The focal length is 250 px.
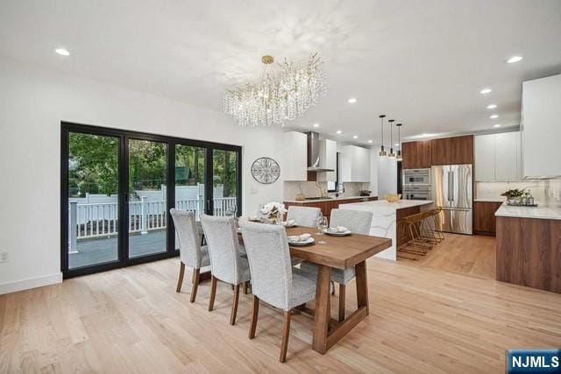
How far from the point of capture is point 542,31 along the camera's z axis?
2.28 metres

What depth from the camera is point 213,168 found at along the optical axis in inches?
189

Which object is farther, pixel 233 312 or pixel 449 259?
pixel 449 259

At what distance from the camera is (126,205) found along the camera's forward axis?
3.76 metres

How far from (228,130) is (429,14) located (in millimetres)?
3606

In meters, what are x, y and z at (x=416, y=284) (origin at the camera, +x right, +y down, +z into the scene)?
(1.67, 1.20, 3.13)

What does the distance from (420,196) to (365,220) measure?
495cm

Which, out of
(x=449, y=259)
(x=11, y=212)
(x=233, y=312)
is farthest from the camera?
(x=449, y=259)

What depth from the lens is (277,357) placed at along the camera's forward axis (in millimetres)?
1823

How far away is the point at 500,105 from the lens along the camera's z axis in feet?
14.4

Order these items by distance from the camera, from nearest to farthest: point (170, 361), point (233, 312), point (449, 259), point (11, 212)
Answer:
point (170, 361) < point (233, 312) < point (11, 212) < point (449, 259)

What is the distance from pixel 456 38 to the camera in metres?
2.38

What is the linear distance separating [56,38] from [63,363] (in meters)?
2.80

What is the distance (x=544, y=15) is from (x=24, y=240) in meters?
5.56

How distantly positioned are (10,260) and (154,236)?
2175 mm

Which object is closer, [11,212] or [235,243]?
[235,243]

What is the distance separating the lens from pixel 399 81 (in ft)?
11.1

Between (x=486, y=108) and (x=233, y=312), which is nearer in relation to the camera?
(x=233, y=312)

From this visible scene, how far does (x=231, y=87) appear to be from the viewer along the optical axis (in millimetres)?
3582

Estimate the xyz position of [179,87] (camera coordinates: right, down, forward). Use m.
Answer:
(-1.43, -1.42, 3.61)

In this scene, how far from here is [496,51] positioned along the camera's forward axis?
2613mm

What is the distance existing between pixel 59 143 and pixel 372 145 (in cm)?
817

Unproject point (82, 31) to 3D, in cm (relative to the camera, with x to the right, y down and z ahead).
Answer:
(-180, -141, 232)
